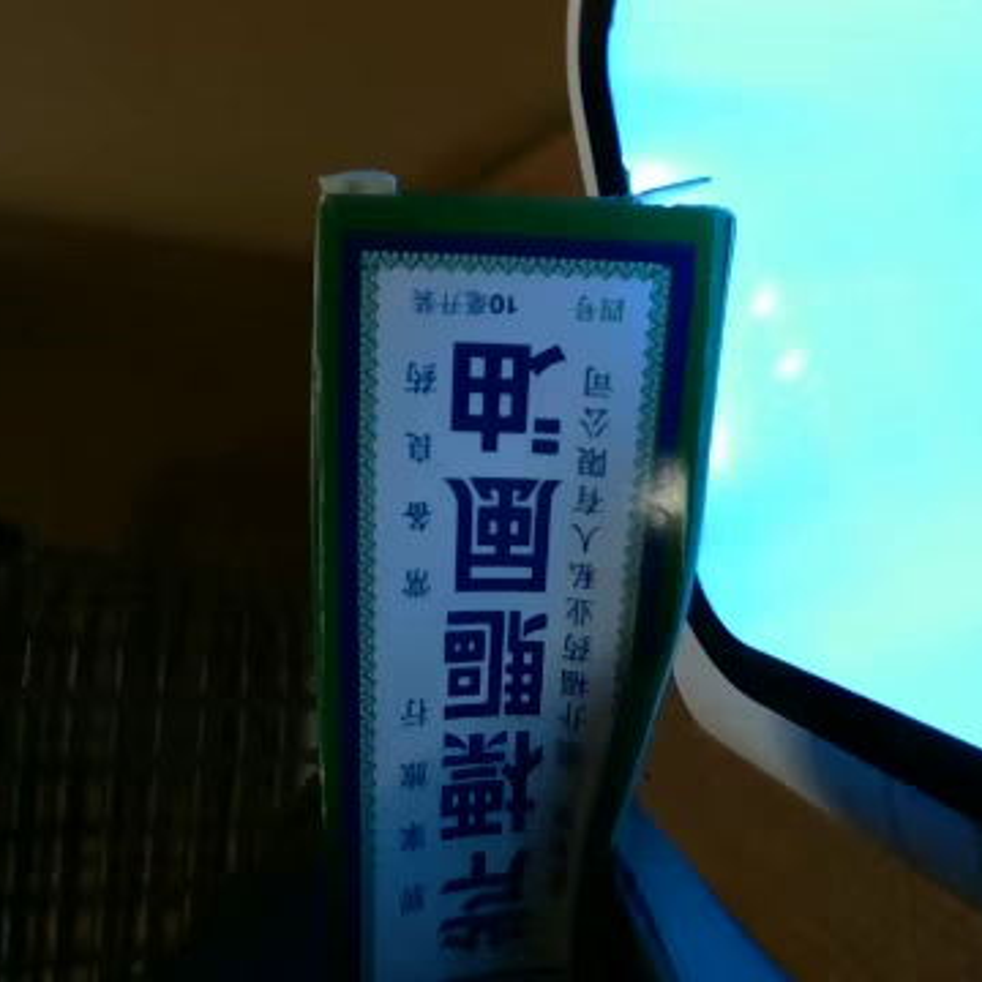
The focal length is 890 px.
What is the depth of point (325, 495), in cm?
6.4
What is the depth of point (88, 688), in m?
0.473
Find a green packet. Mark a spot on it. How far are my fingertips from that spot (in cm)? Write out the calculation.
Where the fingertips would meet: at (469, 813), depth ≈ 9.5 cm
Green packet: at (519, 315), depth ≈ 6.2 cm
Ahead = object depth - fingertip depth = 6.2 - 9.5 = -3.3 cm
Right of the fingertips ≈ 0.4 cm
Down from the fingertips ≈ -4.7 cm
Distance = √(ahead² + right² + down²) = √((-3.3)² + 0.4² + (-4.7)²) = 5.8 cm
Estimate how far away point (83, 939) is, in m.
0.478
